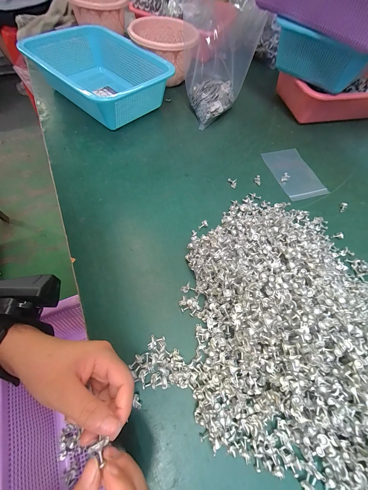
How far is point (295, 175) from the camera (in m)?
0.380
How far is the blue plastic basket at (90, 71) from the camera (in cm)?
40.5
